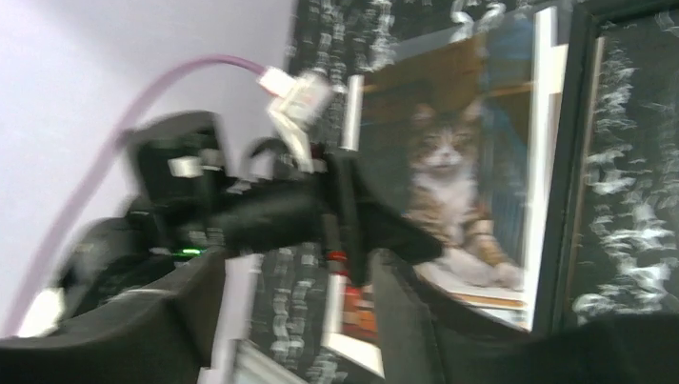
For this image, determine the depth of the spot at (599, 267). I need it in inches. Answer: About 15.0 in.
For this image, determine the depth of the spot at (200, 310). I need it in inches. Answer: About 4.3 in.
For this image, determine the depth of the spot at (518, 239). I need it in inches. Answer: About 17.1 in.
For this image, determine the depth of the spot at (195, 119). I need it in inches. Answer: About 11.2 in.
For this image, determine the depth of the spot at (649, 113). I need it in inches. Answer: About 14.8 in.
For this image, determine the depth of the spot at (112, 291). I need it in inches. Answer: About 10.3 in.
